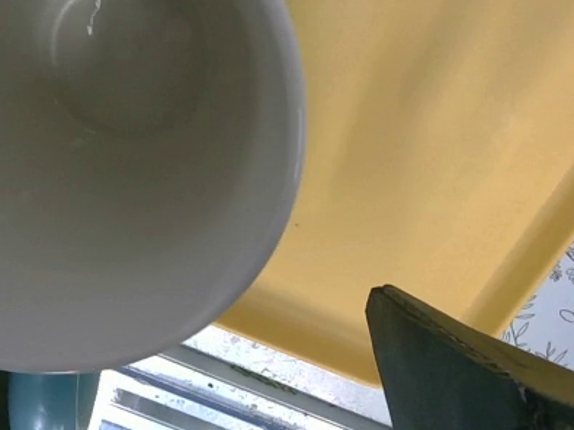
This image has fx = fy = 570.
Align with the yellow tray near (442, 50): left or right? For the yellow tray near (442, 50), it's right.
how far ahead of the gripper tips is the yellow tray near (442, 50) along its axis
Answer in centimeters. Close to 7.0 cm.
